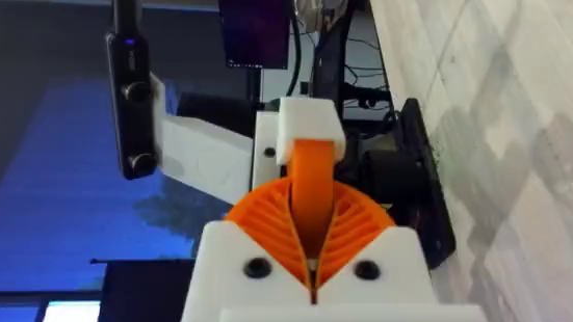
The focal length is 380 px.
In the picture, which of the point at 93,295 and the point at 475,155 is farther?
the point at 93,295

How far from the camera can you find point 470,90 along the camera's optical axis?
0.341 m

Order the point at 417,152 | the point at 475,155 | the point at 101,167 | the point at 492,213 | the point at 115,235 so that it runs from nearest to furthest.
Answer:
the point at 492,213 → the point at 475,155 → the point at 417,152 → the point at 115,235 → the point at 101,167

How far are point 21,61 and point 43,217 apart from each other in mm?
1346

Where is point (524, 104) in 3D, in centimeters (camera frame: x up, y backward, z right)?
(4.1, -26.8, 17.2)

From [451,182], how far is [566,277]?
0.155m

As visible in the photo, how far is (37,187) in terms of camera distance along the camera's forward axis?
260.9 centimetres

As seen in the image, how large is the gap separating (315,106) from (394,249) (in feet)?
0.421

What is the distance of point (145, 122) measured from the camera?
0.314 meters

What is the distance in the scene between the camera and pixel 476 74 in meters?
0.332

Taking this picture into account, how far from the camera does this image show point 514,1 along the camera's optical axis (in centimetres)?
28.4

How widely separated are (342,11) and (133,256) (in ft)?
6.411

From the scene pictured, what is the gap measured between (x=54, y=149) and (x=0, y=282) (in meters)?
0.912

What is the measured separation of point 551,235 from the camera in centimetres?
23.9

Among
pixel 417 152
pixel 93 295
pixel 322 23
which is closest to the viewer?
pixel 417 152

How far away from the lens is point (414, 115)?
447 mm

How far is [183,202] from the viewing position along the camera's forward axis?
104.82 inches

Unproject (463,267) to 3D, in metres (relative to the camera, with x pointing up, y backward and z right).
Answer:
(-0.099, -0.346, 0.164)

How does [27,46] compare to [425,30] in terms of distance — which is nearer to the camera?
[425,30]

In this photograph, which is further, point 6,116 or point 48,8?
point 48,8

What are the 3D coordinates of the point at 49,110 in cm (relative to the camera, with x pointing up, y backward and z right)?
(37.1, -288.0, -174.2)

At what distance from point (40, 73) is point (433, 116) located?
337.9 cm

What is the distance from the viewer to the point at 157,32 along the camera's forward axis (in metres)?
3.373
